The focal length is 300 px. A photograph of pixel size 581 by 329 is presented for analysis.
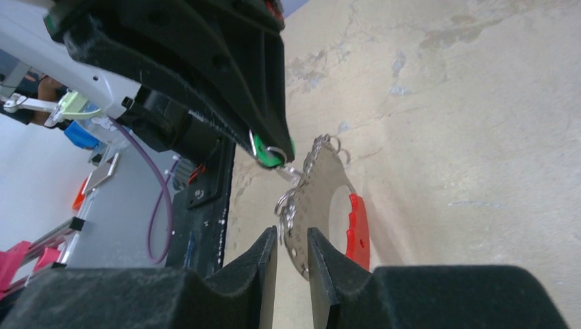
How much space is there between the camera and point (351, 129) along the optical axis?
1.085 feet

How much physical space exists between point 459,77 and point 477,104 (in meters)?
0.039

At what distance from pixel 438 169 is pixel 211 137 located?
33.6 cm

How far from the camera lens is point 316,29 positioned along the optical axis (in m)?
0.482

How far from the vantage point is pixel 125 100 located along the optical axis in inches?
14.17

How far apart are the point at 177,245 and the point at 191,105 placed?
1.070 ft

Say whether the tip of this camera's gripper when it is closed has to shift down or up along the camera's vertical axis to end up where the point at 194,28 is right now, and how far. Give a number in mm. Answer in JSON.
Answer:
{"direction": "up", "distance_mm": 91}

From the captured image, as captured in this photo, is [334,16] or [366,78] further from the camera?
[334,16]

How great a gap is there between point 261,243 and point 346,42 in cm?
37.4

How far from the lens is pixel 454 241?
215 millimetres

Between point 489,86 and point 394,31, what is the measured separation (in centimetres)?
15.2

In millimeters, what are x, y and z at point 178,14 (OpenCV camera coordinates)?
(-43, -56, 109)

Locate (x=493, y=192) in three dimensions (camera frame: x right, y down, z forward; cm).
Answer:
(14.4, 1.8, 21.4)

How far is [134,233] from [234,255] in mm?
276

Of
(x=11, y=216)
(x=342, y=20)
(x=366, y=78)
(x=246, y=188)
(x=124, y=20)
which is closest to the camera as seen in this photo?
(x=124, y=20)

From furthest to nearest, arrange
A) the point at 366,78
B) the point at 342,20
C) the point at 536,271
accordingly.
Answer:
the point at 342,20 → the point at 366,78 → the point at 536,271

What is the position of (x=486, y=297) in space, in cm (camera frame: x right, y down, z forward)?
(2.1, 1.4, 3.2)

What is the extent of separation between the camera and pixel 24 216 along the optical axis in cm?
230.6

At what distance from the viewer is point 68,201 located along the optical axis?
256.3 centimetres

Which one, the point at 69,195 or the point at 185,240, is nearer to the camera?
the point at 185,240

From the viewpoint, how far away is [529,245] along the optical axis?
187mm

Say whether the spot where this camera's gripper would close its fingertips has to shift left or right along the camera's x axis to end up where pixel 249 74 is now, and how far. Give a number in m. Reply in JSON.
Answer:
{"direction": "left", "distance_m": 0.023}

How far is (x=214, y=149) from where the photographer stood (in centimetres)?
47.2

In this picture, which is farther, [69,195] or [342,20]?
[69,195]

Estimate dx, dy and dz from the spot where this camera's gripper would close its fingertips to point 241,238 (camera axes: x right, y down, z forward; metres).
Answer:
(-0.063, 0.049, 0.212)

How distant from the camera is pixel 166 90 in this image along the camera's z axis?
0.146 meters

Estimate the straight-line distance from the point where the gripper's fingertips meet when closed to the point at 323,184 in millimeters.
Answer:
65
